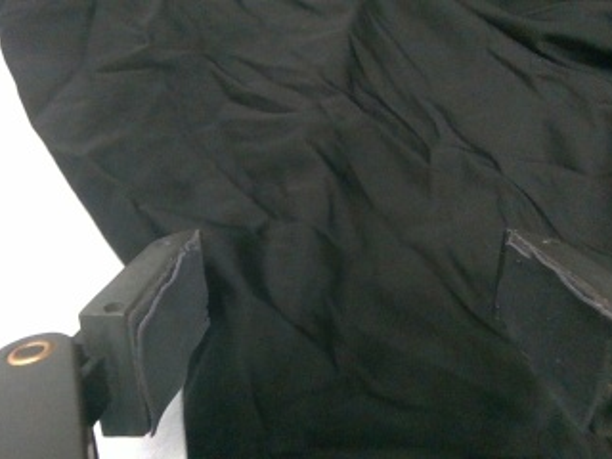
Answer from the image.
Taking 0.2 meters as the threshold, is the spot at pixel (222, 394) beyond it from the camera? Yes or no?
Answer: No.
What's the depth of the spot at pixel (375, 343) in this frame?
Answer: Close to 0.101 meters.
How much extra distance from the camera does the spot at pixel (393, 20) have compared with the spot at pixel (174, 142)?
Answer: My estimate is 0.048 meters.
